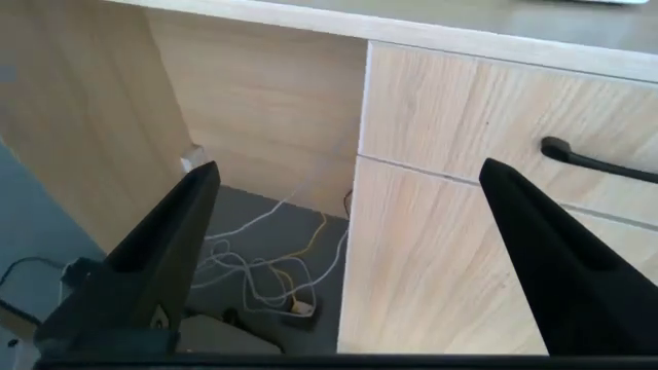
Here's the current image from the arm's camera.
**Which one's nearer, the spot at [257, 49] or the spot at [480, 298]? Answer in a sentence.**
That's the spot at [480, 298].

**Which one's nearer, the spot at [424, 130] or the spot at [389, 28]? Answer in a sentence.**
That's the spot at [389, 28].

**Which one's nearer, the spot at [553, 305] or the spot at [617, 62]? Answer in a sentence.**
That's the spot at [553, 305].

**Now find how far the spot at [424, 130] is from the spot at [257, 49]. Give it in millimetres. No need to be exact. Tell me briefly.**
roughly 686 millimetres

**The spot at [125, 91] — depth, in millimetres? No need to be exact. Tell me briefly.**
Somewhere near 953 millimetres.

